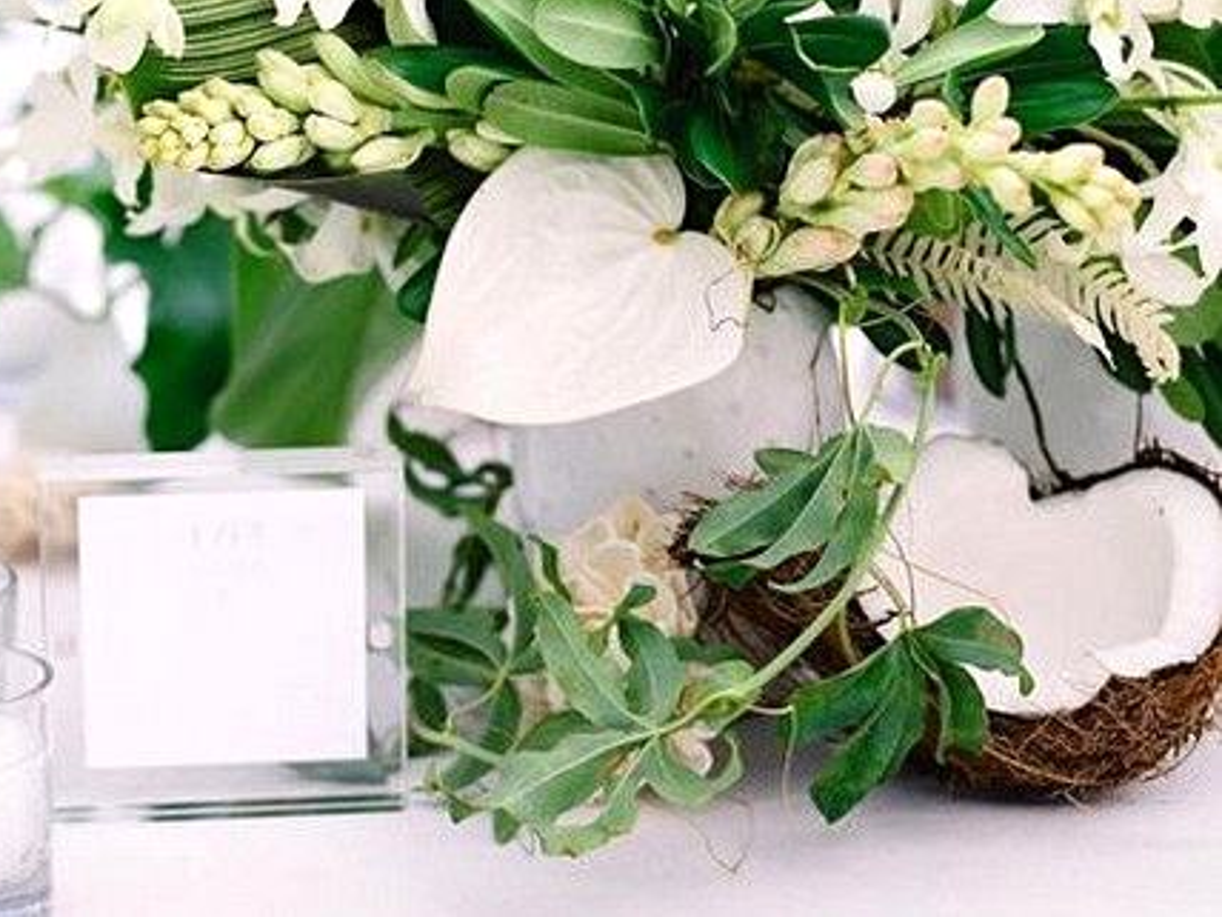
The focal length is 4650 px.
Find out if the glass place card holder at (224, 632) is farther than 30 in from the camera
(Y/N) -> Y
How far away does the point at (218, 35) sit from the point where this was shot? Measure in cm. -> Somewhere near 136.7 cm.
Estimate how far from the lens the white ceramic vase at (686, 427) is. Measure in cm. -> 145.9 cm, roughly.
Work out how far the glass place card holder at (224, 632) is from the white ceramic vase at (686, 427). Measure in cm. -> My estimate is 16.1 cm.
